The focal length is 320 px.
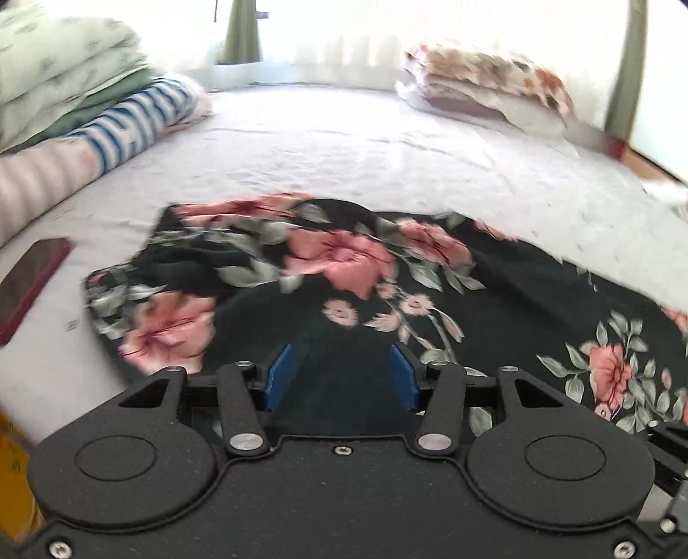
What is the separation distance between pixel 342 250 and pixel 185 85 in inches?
29.06

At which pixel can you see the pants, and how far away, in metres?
[344,267], 0.266 metres

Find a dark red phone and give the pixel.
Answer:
(30, 280)

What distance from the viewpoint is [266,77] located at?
1.508 meters

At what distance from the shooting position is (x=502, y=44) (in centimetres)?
119.8

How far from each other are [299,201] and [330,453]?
11.63 inches

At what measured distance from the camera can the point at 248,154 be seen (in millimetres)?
530

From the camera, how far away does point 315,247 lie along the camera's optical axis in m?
0.290

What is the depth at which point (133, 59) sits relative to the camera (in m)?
0.500

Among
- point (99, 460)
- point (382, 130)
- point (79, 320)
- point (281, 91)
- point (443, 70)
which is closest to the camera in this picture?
point (99, 460)

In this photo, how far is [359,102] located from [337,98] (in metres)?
0.106

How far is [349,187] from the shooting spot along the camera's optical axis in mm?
436

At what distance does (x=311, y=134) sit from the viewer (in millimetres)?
658

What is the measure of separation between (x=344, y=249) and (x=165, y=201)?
0.264m

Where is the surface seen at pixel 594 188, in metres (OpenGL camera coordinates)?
(0.695, 0.228, -0.672)

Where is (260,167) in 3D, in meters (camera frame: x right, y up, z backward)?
(-0.133, 0.165, -0.481)

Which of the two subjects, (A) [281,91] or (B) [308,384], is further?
(A) [281,91]

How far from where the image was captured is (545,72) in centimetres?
92.5

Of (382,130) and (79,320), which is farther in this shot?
(382,130)
